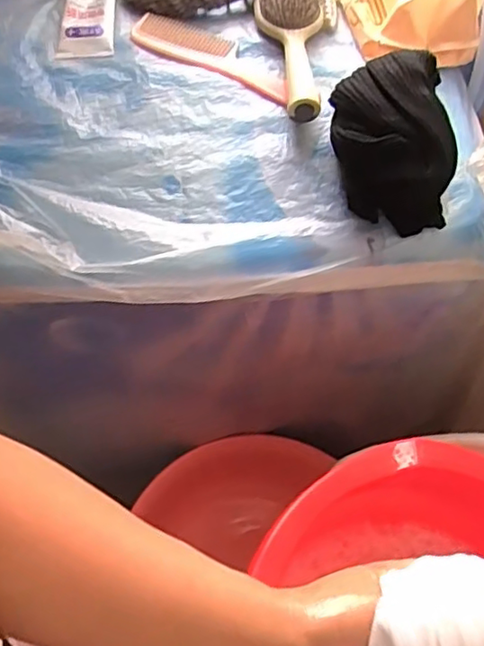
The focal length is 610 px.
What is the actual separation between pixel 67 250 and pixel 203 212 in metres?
0.122

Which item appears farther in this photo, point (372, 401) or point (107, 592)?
point (372, 401)

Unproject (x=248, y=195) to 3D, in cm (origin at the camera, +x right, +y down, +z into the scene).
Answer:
(0.6, -11.5, 54.5)

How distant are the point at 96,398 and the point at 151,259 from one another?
259mm

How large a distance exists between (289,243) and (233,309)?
8.4 cm

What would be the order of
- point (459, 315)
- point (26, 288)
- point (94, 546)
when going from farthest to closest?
1. point (459, 315)
2. point (26, 288)
3. point (94, 546)

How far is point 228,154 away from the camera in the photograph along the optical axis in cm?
55.6

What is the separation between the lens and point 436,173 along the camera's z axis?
0.481 m

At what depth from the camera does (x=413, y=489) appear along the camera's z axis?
0.514 meters

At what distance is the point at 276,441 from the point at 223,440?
2.91 inches

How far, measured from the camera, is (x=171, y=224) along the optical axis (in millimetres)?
532

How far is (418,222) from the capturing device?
1.718ft

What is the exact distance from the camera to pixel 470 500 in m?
0.523

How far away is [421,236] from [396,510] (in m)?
0.240

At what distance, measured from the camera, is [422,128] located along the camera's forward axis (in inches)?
19.12

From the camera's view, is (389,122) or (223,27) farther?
(223,27)

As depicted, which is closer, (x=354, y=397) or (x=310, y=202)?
(x=310, y=202)

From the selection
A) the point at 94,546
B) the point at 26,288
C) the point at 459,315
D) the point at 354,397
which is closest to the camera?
the point at 94,546

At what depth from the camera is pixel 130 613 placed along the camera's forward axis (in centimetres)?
31.9

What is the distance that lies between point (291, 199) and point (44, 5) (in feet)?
1.160

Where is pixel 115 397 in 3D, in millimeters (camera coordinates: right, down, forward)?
(-146, 86, 713)

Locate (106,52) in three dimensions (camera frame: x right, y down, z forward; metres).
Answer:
(-0.135, -0.270, 0.598)

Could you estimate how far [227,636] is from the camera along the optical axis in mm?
326
